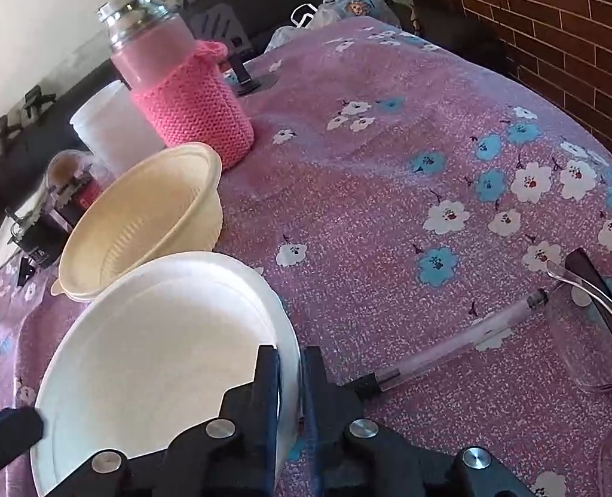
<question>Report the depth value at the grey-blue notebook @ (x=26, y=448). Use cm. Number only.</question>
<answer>not in this picture</answer>
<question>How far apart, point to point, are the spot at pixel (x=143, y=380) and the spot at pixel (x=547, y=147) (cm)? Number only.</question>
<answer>26.1</answer>
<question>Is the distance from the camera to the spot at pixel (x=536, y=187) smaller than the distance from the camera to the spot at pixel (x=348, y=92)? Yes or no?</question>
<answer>yes</answer>
